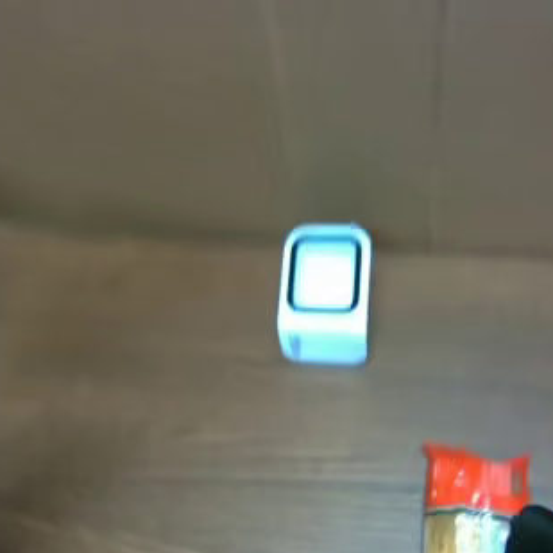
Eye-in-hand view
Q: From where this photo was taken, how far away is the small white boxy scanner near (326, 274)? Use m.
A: Around 0.581 m.
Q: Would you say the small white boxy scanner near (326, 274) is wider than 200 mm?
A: no
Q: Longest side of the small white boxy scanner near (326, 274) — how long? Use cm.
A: I'd put the small white boxy scanner near (326, 274) at 14.4 cm.
